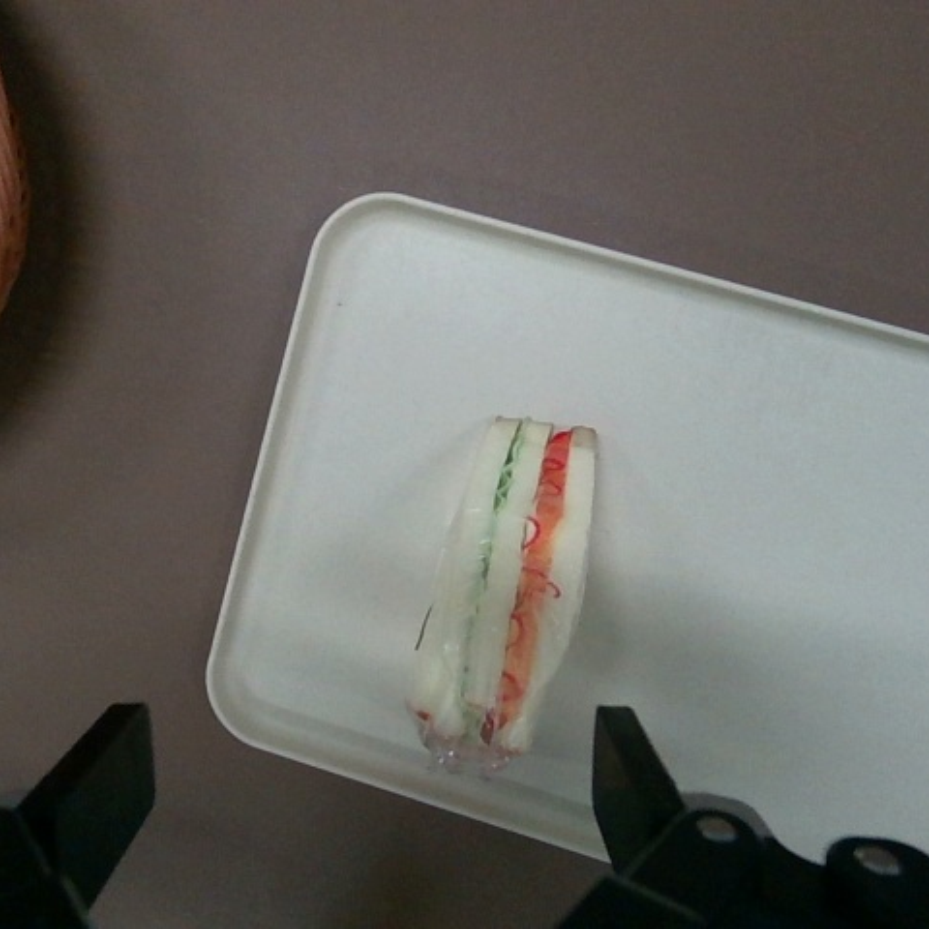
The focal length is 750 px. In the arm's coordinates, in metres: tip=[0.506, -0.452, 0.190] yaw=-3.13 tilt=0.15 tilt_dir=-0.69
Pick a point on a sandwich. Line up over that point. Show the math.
Sandwich: pixel (513, 587)
Where the gripper would land: (442, 582)
Offset right in the picture: about 0.028 m
Offset up in the picture: about 0.001 m
Picture right, in the arm's axes = (cos(yaw), sin(yaw)) = (cos(-3.13), sin(-3.13)) = (-1.000, -0.012)
Picture up, in the arm's axes = (-sin(yaw), cos(yaw)) = (0.012, -1.000)
Move = offset right * picture right + offset up * picture up = 0.028 * (-1.000, -0.012) + 0.001 * (0.012, -1.000) = (-0.028, -0.001) m
Goal = tip + move = (0.506, -0.452) + (-0.028, -0.001) = (0.478, -0.453) m
Length of the move = sqrt((-0.028)^2 + (-0.001)^2) = 0.028 m
Lined up already (within 0.02 m)? 0.028 >= 0.02, so no
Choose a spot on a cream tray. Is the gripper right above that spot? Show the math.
Cream tray: pixel (780, 484)
Where the gripper would land: (442, 582)
Offset right in the picture: about 0.145 m
Offset up in the picture: about 0.034 m
Picture right, in the arm's axes = (cos(yaw), sin(yaw)) = (cos(-3.13), sin(-3.13)) = (-1.000, -0.012)
Picture up, in the arm's axes = (-sin(yaw), cos(yaw)) = (0.012, -1.000)
Move = offset right * picture right + offset up * picture up = 0.145 * (-1.000, -0.012) + 0.034 * (0.012, -1.000) = (-0.145, -0.036) m
Goal = tip + move = (0.506, -0.452) + (-0.145, -0.036) = (0.361, -0.488) m
Length of the move = sqrt((-0.145)^2 + (-0.036)^2) = 0.149 m
Lined up (within 0.02 m)? 0.149 >= 0.02, so no
